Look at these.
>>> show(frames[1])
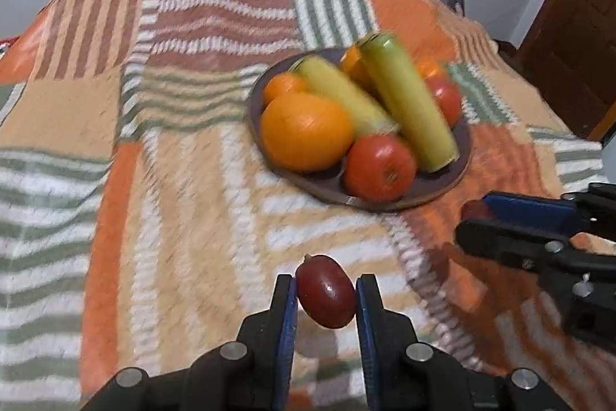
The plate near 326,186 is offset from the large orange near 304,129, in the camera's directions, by 14 mm to the right, 35 mm down and 17 mm forward.
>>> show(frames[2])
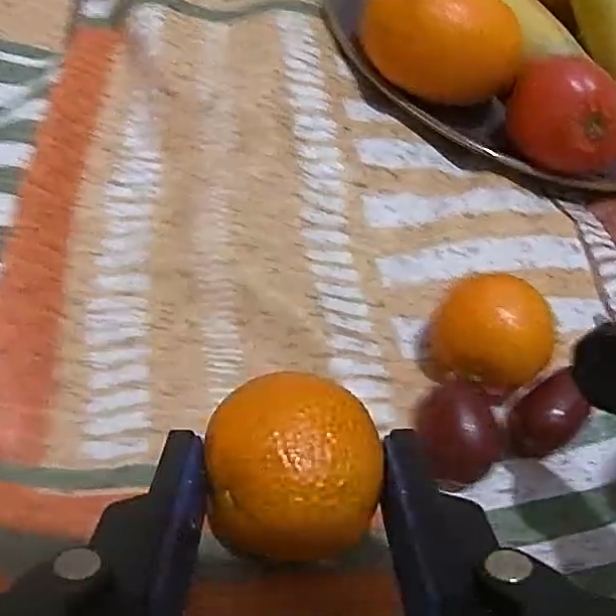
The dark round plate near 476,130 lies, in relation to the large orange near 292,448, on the right side of it in the image.
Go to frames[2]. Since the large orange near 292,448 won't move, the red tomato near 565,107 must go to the left in the image to meet it.
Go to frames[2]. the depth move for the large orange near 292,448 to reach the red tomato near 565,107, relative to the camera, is farther
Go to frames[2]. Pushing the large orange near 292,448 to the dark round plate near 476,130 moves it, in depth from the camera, farther
